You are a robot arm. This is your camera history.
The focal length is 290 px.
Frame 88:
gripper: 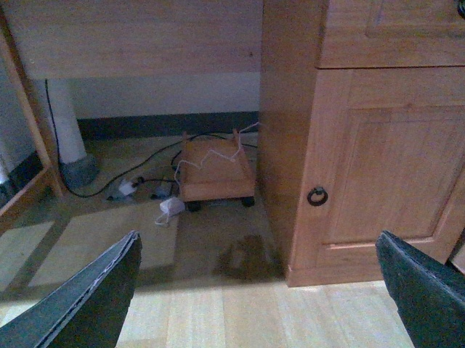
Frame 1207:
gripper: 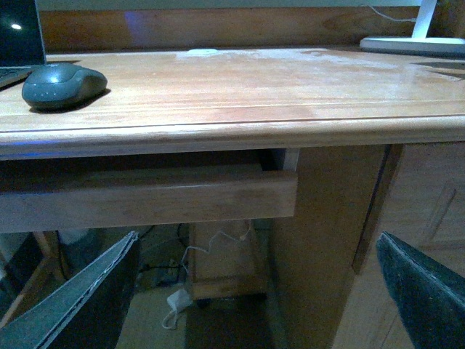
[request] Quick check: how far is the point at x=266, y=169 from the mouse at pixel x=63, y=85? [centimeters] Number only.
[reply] 22.1
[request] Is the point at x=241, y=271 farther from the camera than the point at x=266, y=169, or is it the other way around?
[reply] point at x=241, y=271
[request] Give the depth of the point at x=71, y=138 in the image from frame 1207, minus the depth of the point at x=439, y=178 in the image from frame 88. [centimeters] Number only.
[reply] -35.6
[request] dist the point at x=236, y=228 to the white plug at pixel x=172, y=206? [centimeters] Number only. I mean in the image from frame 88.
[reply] 24.0
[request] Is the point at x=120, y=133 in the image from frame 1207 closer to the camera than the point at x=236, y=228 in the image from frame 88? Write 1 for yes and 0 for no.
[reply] 1
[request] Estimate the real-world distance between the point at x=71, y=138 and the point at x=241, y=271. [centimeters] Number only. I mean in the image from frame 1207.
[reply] 84.1
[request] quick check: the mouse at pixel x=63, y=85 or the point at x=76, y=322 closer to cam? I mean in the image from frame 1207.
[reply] point at x=76, y=322
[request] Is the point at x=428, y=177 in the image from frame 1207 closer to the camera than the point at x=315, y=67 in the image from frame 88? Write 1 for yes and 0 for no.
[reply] 1
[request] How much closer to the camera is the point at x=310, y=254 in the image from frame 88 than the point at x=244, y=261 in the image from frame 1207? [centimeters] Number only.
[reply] 35.6
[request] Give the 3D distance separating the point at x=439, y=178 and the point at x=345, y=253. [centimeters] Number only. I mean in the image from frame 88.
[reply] 25.3
